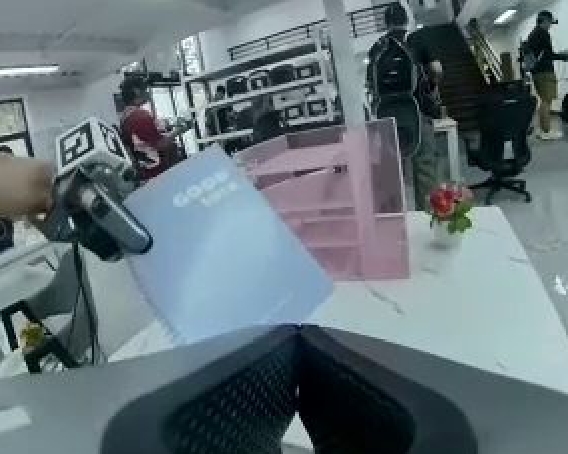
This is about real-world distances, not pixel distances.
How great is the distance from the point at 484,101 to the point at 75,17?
185.52 inches

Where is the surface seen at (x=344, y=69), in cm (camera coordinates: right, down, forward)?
(73.9, -193.1, 338.8)

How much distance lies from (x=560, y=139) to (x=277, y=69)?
11.898 ft

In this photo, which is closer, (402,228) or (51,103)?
(402,228)

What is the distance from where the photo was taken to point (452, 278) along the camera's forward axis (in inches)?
20.52

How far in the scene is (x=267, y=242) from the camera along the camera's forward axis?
1.183 feet

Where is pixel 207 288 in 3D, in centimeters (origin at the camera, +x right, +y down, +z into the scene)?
(-8.3, 6.7, 33.1)

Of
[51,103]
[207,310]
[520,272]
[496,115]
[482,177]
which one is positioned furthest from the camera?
[51,103]

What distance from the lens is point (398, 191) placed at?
0.613m

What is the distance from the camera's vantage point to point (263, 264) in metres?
0.356

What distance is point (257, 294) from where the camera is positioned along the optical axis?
1.141ft

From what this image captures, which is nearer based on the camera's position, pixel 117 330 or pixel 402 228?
pixel 402 228

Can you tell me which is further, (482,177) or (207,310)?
(482,177)

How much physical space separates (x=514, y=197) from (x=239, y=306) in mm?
3059

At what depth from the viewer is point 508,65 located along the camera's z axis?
12.478ft

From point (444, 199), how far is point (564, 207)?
246.6cm

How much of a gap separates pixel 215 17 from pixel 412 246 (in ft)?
14.960

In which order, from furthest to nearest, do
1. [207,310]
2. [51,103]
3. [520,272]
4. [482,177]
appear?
[51,103], [482,177], [520,272], [207,310]

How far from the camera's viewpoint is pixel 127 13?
327.1 cm

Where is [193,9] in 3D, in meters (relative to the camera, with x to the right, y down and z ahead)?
(-1.381, -3.137, 3.703)

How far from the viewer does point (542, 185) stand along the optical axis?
8.153 ft

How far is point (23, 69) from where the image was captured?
10.535 feet

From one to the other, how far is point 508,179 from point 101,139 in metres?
3.281
